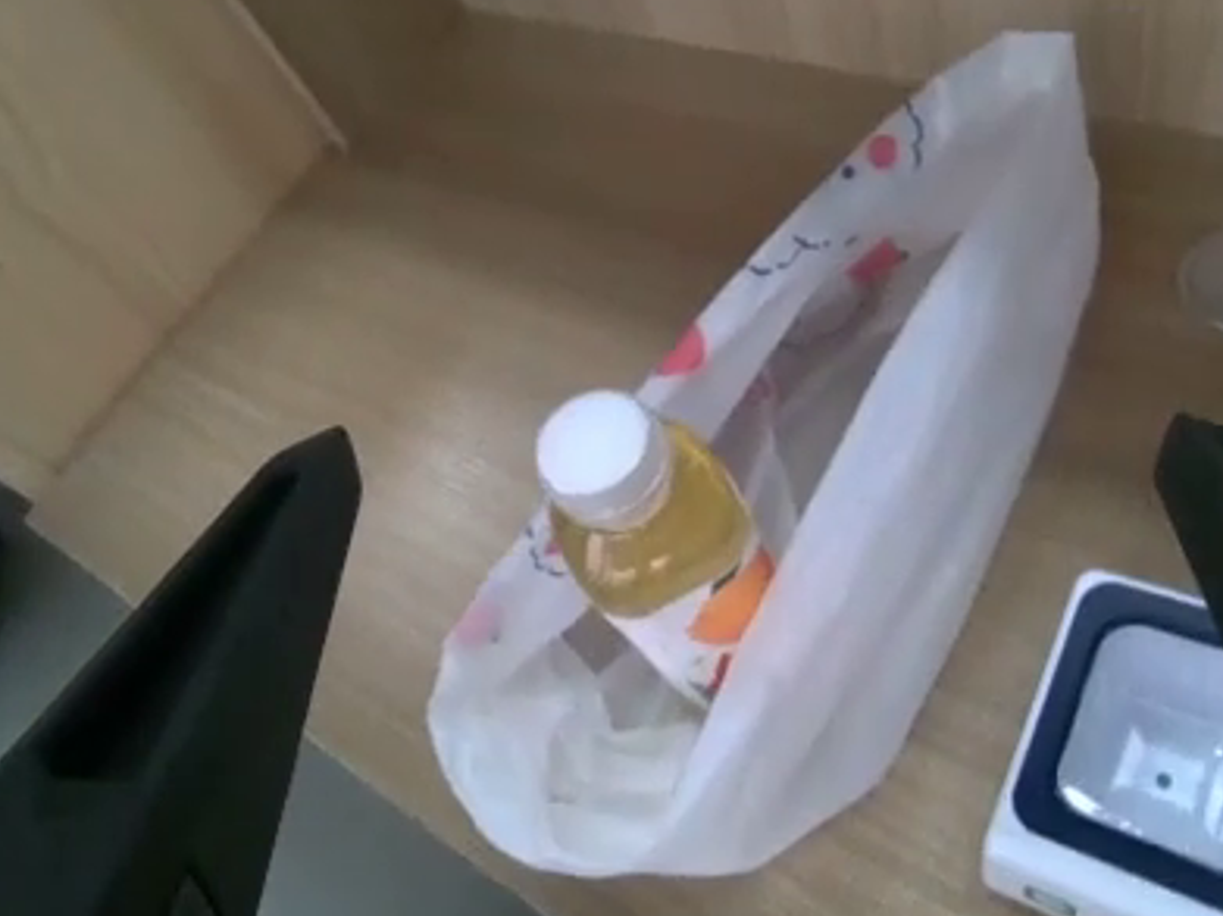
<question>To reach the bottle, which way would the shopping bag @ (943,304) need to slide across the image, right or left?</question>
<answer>Left.</answer>
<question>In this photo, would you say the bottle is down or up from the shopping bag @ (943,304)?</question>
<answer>Down.</answer>
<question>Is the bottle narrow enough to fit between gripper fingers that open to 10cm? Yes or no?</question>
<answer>Yes.</answer>
